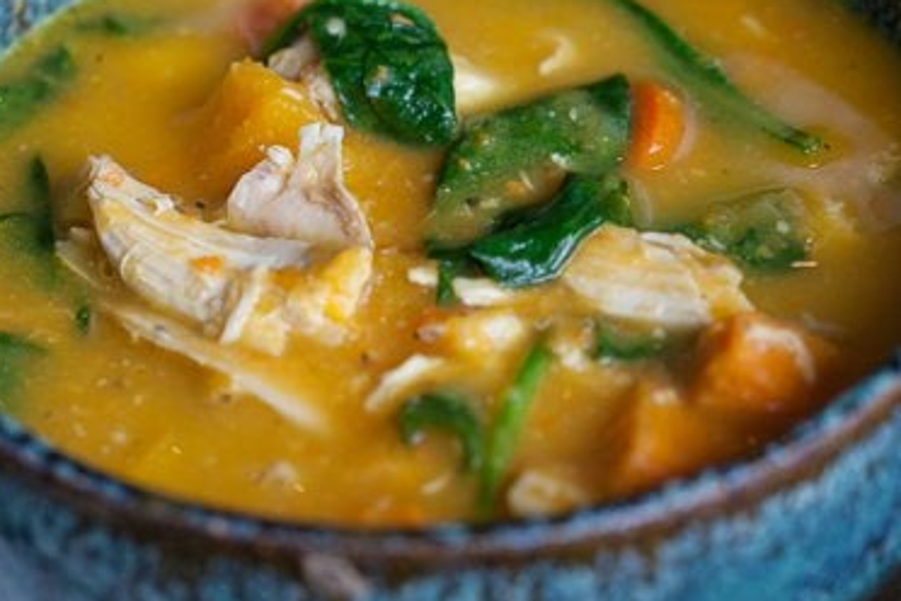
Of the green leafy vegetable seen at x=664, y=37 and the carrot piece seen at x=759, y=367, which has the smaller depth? carrot piece
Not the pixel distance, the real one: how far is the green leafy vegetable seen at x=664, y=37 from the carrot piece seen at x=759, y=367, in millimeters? 73
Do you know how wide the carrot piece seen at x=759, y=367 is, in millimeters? 15
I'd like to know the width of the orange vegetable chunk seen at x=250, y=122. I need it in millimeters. 17
